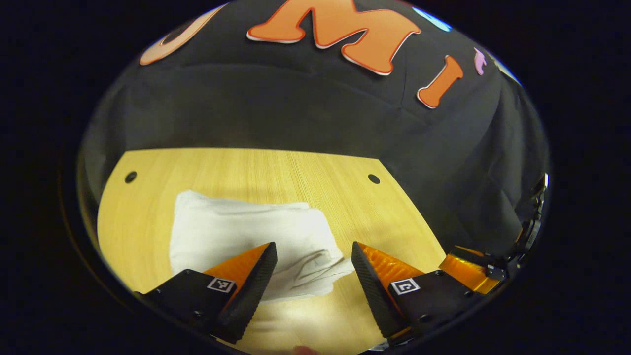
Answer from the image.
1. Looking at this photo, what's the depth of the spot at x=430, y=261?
I'd say 423 mm.
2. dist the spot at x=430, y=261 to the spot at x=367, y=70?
Estimated: 802 mm.
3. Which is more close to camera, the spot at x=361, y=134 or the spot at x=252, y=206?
It's the spot at x=252, y=206.
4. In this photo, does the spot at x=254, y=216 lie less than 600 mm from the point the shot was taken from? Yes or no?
Yes
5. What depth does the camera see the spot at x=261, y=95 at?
374 mm, roughly.
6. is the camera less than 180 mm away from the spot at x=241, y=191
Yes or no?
No
